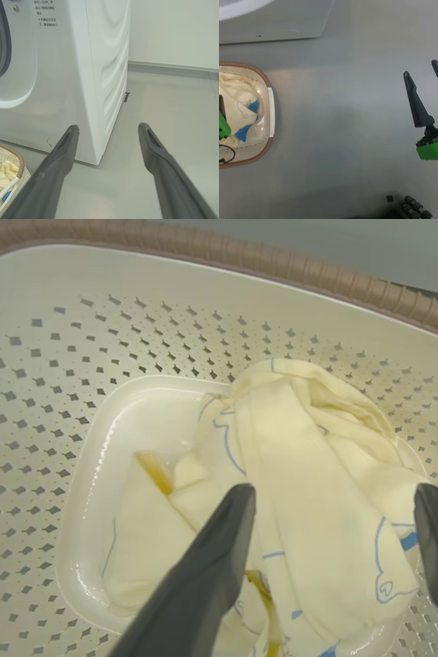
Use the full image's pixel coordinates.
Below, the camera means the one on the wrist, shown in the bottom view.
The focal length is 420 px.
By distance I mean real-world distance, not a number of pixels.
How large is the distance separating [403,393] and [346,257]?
4.53 inches

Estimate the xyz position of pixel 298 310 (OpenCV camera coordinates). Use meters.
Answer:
(0.031, -0.051, 0.166)

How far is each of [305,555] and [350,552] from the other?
0.015 metres

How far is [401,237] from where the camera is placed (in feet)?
0.684

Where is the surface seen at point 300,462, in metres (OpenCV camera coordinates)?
(0.028, 0.009, 0.144)

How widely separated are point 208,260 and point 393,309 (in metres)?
0.072

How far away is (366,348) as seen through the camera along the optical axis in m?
0.166

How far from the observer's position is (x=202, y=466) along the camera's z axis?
0.589 ft

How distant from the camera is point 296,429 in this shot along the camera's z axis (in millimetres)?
149

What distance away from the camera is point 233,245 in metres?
0.157

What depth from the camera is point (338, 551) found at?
130 millimetres

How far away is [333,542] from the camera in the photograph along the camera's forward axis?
5.18 inches

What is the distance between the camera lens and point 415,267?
231 millimetres
